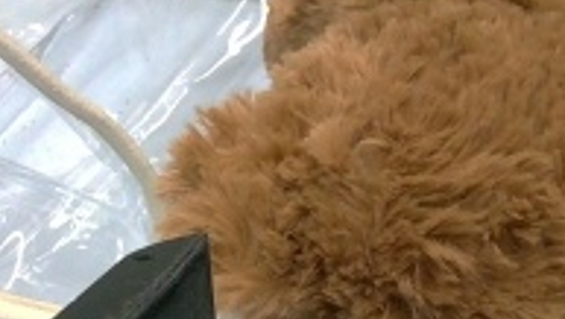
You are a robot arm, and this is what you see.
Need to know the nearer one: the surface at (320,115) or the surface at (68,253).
The surface at (320,115)
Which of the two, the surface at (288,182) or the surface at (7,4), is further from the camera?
The surface at (7,4)
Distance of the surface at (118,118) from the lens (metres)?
About 0.357 m
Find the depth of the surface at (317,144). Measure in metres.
About 0.155 m
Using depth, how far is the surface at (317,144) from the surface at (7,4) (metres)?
About 0.368 m
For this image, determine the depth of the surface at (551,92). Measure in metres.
About 0.144 m
